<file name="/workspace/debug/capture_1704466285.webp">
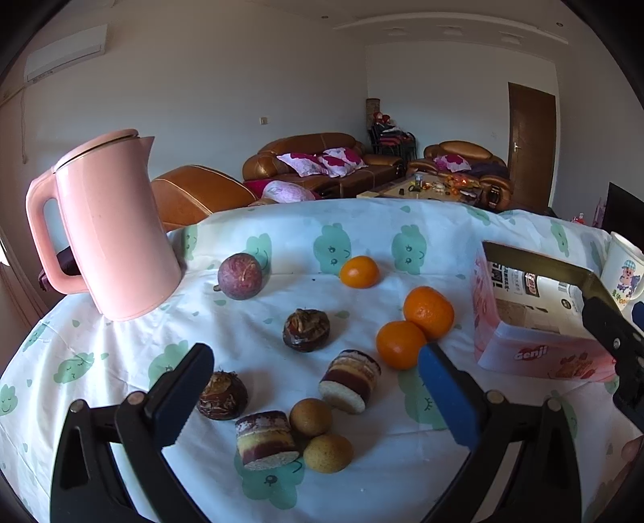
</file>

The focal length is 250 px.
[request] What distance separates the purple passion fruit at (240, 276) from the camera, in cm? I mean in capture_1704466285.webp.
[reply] Roughly 23.2 cm.
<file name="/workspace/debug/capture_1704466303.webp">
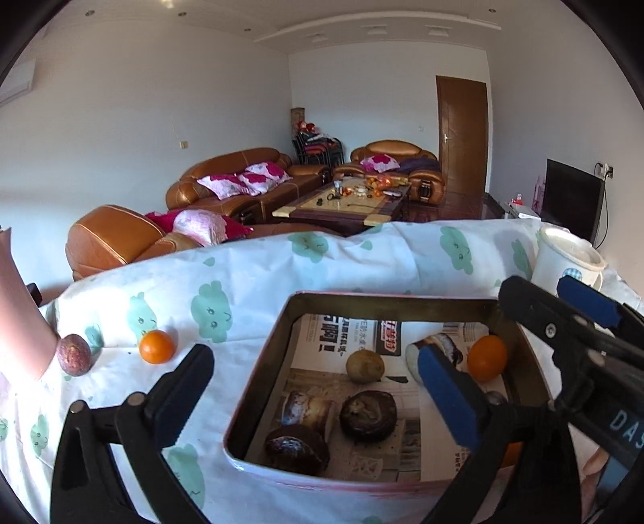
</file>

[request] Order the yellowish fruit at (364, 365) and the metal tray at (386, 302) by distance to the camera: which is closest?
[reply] The yellowish fruit.
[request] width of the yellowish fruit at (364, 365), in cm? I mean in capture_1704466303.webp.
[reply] Roughly 2.9 cm.
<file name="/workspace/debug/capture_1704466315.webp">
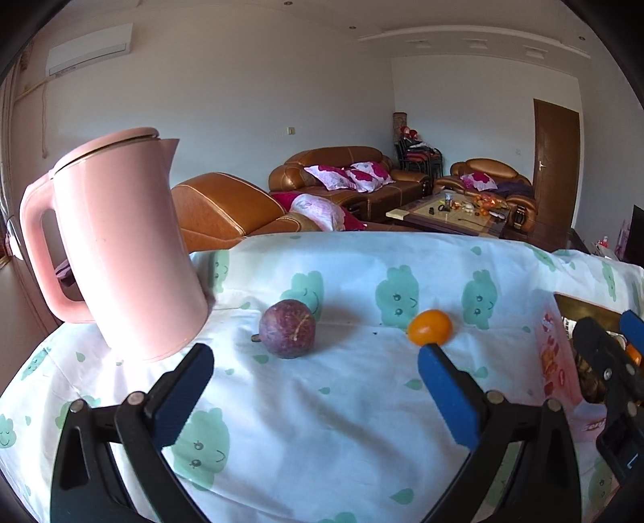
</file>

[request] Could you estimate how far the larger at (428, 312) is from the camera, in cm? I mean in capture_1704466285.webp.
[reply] Roughly 17.6 cm.
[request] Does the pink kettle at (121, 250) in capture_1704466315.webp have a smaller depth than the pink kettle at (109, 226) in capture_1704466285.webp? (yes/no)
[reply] Yes.
